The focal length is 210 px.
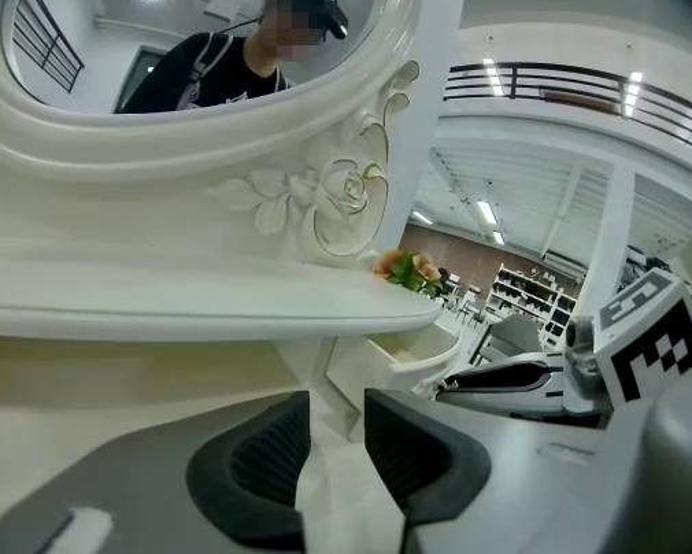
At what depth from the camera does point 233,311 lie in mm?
90

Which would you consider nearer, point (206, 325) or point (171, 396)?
point (206, 325)

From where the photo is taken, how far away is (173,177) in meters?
0.123

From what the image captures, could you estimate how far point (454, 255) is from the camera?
4.579 metres

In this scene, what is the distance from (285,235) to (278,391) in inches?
6.06

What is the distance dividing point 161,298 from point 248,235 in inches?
4.81

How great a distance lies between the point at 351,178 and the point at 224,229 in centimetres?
14.3

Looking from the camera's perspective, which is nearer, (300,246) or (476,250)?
(300,246)

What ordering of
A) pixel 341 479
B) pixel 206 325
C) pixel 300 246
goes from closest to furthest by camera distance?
pixel 206 325 → pixel 341 479 → pixel 300 246

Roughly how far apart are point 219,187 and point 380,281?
0.705 ft

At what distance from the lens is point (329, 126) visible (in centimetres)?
19.1

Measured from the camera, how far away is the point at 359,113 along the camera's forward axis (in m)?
0.203

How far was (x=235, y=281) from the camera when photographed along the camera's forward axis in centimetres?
12.7

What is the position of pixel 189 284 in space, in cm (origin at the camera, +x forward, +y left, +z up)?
(10.2, 9.0, -0.3)

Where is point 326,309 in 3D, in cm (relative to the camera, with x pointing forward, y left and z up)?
(13.0, 1.2, -2.1)

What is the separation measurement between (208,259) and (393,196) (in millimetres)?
313

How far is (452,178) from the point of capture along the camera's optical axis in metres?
3.353

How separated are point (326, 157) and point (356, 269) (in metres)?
0.157

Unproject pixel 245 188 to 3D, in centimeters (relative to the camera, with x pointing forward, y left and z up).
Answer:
(17.1, 9.0, 8.2)

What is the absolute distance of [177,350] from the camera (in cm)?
14.9

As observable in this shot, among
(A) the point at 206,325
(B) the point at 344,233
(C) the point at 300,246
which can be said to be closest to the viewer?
(A) the point at 206,325

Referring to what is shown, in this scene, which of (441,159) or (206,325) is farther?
(441,159)

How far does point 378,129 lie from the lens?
0.747 feet
